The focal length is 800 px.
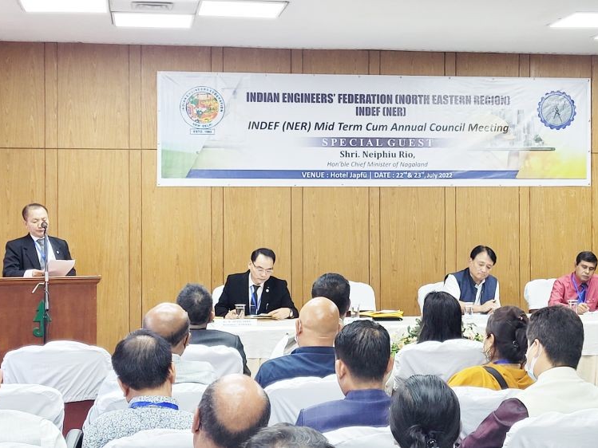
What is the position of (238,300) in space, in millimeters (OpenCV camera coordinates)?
(-517, 651, 6896)

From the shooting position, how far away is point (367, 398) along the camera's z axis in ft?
9.36

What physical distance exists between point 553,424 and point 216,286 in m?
5.88

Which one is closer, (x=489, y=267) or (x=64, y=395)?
(x=64, y=395)

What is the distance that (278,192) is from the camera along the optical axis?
26.3ft

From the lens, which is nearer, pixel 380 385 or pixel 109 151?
pixel 380 385

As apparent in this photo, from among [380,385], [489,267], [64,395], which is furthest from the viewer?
[489,267]

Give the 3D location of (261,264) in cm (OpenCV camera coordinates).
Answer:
(-31, 34, 677)

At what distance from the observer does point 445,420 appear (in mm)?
2185

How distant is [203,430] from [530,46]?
6801mm

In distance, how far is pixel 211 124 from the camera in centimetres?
790

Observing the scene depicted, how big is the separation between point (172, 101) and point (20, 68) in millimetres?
1424

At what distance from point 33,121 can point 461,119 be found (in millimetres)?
4219

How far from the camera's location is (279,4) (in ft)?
20.2

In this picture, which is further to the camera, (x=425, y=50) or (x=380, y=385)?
(x=425, y=50)

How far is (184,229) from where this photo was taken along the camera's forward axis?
7908mm

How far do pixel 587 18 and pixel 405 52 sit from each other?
200 cm

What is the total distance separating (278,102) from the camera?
7998 millimetres

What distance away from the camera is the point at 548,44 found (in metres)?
7.86

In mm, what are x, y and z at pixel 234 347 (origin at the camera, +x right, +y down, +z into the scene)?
(-368, 703, 4603)

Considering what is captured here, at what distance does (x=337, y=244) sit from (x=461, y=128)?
176cm

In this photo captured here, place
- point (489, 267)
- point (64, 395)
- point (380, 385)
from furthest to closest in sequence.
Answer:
point (489, 267) → point (64, 395) → point (380, 385)

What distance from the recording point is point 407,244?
8252mm
